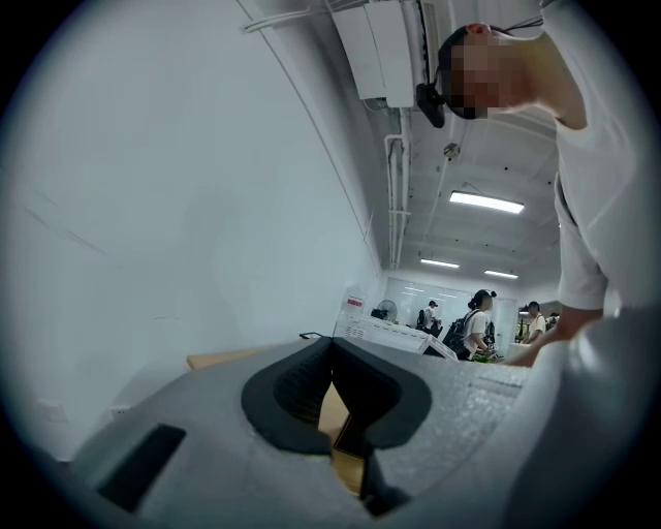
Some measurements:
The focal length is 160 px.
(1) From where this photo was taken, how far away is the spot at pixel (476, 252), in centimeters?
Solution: 425.1 cm
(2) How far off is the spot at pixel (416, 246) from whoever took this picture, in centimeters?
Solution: 547.8 cm
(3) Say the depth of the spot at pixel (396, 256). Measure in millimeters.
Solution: 4568 mm
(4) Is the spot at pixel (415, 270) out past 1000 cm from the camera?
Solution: nope
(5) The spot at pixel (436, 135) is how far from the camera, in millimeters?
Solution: 1691 mm
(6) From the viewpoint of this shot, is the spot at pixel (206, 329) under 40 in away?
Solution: yep
